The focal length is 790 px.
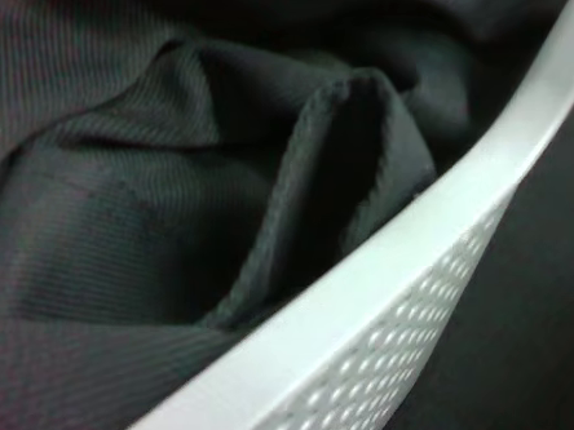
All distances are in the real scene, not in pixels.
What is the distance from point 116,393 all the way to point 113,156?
64 millimetres

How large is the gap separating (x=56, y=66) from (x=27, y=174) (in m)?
0.03

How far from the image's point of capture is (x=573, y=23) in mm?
133

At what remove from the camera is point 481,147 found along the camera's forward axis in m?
0.14

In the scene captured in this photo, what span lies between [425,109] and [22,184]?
0.07 m

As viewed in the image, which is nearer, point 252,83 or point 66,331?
point 66,331

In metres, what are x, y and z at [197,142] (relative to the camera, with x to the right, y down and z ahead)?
(-0.019, -0.015, 0.167)

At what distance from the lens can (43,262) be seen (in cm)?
12.8

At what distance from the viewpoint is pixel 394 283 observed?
0.12 metres

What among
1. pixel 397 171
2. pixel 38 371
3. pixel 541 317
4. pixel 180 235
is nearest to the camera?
pixel 38 371

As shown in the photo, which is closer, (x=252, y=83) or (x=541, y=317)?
(x=252, y=83)

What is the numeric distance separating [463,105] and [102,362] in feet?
0.28

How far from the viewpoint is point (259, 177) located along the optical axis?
16.8 centimetres

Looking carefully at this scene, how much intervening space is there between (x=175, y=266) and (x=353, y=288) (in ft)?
0.17

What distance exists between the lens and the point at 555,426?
278 millimetres

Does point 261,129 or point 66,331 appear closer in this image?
point 66,331

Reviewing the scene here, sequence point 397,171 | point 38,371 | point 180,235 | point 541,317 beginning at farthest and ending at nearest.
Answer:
1. point 541,317
2. point 180,235
3. point 397,171
4. point 38,371

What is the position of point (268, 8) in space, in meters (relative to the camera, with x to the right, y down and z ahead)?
(-0.004, -0.042, 0.160)

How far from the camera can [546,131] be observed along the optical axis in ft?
0.45

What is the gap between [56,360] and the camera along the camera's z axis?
3.94 inches

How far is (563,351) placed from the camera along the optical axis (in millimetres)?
301

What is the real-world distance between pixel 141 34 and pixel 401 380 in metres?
0.12

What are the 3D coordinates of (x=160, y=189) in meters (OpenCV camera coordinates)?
(-0.025, -0.005, 0.156)
